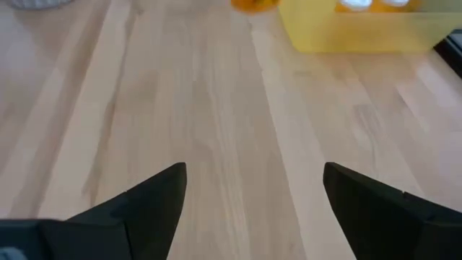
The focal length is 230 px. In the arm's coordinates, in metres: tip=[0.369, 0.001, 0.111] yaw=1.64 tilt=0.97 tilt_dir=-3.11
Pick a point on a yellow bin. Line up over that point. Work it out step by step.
Yellow bin: at (325, 31)
Going straight down, the gripper lands at: (236, 229)
Offset right in the picture ≈ 0.126 m
Offset up in the picture ≈ 0.256 m
Picture right, in the arm's axes = (cos(yaw), sin(yaw)) = (cos(1.64), sin(1.64)) = (-0.069, 0.998)
Picture up, in the arm's axes = (-sin(yaw), cos(yaw)) = (-0.998, -0.069)
Move = offset right · picture right + offset up · picture up = 0.126 · (-0.069, 0.998) + 0.256 · (-0.998, -0.069) = (-0.264, 0.108) m
New position = tip + move = (0.369, 0.001) + (-0.264, 0.108) = (0.105, 0.109) m
Distance to move = √((-0.264)² + 0.108²) = 0.285 m
Lined up before the move (within 0.02 m)? 0.285 ≥ 0.02, so no
